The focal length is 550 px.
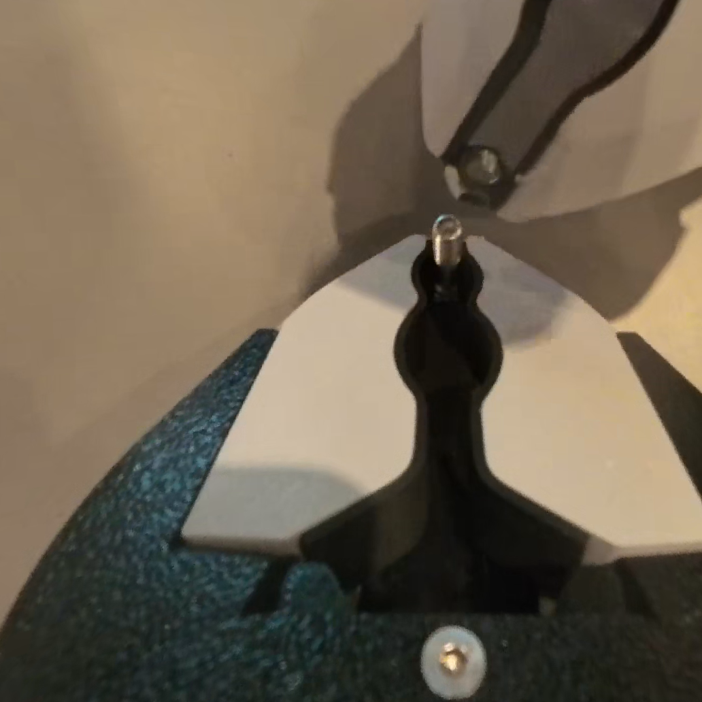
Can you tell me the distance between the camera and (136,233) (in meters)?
0.160

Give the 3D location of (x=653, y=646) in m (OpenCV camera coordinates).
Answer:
(0.029, 0.027, 0.051)

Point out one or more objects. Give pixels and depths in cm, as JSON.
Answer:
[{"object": "small hex nut", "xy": [480, 171], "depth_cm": 8.7}, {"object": "small silver bolt", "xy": [445, 240], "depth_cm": 11.3}]

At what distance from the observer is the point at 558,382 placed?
0.082m

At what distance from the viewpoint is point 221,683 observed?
0.181ft

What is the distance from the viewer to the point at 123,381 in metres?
0.154

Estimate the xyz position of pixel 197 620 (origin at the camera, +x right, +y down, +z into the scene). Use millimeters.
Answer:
(-14, 27, 64)

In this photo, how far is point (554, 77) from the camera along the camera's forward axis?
144 mm

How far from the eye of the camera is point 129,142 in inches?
6.47

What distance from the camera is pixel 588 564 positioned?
6.3cm

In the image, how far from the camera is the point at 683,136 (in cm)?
6.2
